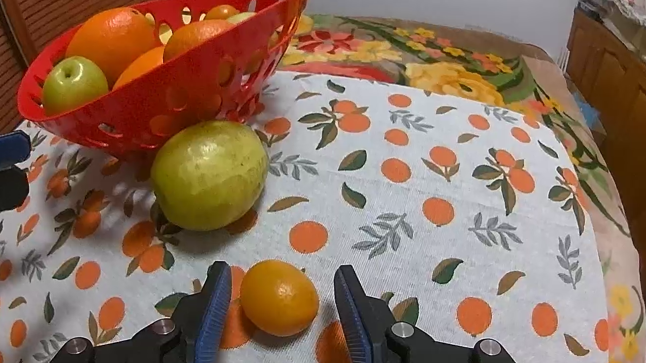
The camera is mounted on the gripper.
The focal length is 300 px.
Measured across, the small orange at [280, 302] comes to 35 millimetres.
Of the two, the basket and the floral bedspread at [488, 69], the farther is the floral bedspread.
The camera sees the small orange at [280, 302] at a depth of 118 millimetres.
